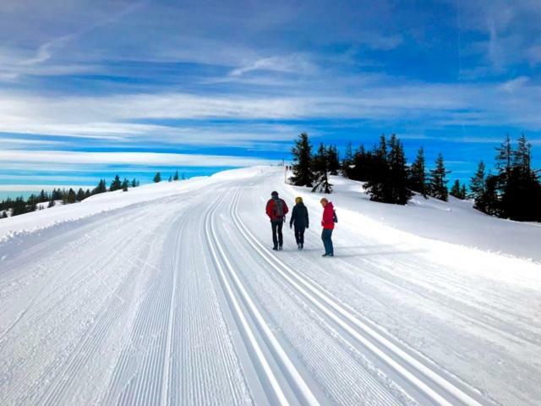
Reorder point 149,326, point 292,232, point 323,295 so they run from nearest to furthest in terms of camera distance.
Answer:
1. point 149,326
2. point 323,295
3. point 292,232

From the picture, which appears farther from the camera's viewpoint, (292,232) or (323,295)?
(292,232)

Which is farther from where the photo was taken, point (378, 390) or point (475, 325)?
point (475, 325)

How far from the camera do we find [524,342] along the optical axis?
13.2 feet

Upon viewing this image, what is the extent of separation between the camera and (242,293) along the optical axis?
589 cm

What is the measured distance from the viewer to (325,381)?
324 centimetres

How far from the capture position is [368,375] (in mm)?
3340

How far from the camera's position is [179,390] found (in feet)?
10.1

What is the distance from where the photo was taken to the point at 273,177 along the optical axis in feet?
214

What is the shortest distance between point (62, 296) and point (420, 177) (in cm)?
6809

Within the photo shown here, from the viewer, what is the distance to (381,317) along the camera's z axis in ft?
15.8

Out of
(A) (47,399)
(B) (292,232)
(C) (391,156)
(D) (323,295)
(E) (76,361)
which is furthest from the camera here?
(C) (391,156)

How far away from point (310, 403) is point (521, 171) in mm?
51683

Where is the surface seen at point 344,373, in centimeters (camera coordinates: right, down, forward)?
(79, 182, 337)

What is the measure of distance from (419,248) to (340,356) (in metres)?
7.58

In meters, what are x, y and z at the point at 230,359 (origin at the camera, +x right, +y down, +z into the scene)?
(-0.46, 1.81, 3.63)

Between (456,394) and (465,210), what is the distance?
50008 mm

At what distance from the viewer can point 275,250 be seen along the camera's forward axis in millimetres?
10078

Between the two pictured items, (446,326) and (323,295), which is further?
(323,295)

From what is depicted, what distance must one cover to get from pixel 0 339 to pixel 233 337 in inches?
120

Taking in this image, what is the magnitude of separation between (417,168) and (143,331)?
6726 centimetres

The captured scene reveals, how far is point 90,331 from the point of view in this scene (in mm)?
4371

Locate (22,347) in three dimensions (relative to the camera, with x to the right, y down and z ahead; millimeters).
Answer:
(-3077, 1788, 3910)
